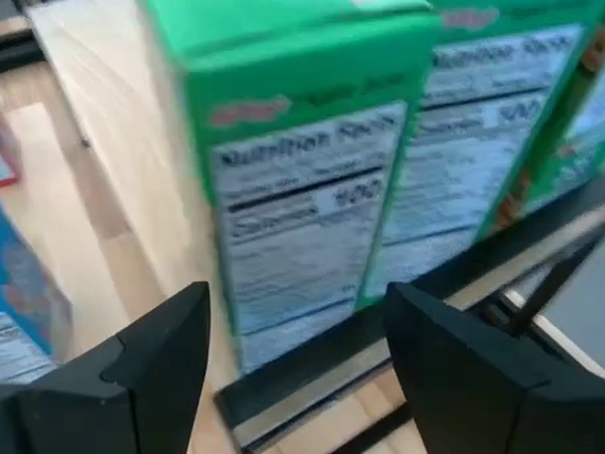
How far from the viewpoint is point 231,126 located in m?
0.070

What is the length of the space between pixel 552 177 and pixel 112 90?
9.73 inches

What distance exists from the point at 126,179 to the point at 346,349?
0.481 feet

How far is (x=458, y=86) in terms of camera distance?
10.2 cm

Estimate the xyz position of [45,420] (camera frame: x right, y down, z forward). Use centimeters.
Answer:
(-2.4, 1.8, 3.7)

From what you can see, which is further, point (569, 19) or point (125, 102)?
point (125, 102)

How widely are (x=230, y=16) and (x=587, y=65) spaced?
111 mm

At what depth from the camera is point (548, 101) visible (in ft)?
0.387

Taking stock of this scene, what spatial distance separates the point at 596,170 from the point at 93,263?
35.1cm

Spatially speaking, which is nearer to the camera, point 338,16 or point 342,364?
point 338,16

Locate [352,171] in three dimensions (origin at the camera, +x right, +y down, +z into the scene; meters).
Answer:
(0.010, -0.012, 0.092)

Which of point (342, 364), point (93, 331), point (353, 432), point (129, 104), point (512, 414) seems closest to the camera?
point (512, 414)

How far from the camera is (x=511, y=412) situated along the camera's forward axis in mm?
63

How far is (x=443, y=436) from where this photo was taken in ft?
0.267

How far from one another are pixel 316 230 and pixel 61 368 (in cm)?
5.8

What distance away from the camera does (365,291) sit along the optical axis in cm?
13.0

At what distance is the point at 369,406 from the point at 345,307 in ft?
0.634

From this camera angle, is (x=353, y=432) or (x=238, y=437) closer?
(x=238, y=437)

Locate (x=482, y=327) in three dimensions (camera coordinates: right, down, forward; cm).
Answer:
(3.3, 1.8, 8.2)

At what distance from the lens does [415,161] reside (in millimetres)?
112

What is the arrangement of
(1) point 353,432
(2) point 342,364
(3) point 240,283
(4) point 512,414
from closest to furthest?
(4) point 512,414 < (3) point 240,283 < (2) point 342,364 < (1) point 353,432

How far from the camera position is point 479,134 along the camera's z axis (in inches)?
4.58

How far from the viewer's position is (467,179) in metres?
0.129
